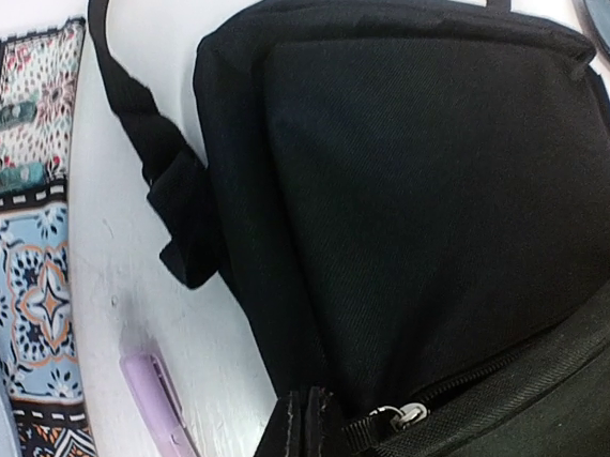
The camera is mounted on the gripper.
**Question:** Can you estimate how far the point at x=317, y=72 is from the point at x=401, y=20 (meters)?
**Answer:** 0.071 m.

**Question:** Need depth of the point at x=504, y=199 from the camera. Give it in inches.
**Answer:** 6.3 in.

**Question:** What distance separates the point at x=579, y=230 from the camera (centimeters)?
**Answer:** 16.2 cm.

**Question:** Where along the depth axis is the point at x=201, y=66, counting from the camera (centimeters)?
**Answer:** 16.5 cm.

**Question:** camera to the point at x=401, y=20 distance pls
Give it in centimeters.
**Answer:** 18.2 cm.

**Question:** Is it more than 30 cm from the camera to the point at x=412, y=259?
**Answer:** Nope.

